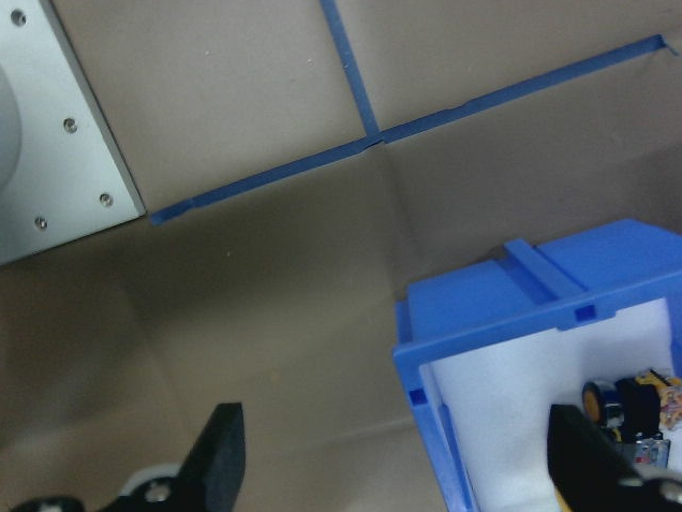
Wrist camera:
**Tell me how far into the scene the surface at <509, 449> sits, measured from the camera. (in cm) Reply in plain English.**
40.9 cm from the camera.

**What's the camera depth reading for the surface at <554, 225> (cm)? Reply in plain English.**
37.4 cm.

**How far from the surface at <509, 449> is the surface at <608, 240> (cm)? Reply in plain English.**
Close to 18.9 cm.

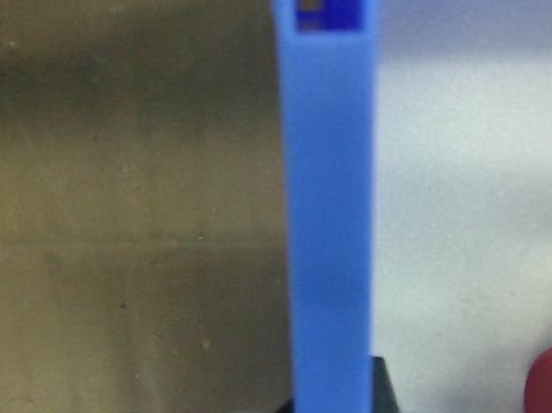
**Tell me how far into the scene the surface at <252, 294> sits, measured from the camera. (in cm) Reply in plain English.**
23.3 cm from the camera.

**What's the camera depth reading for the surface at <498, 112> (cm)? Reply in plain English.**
19.8 cm.

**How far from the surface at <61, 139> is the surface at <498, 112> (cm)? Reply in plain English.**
Close to 15.8 cm.

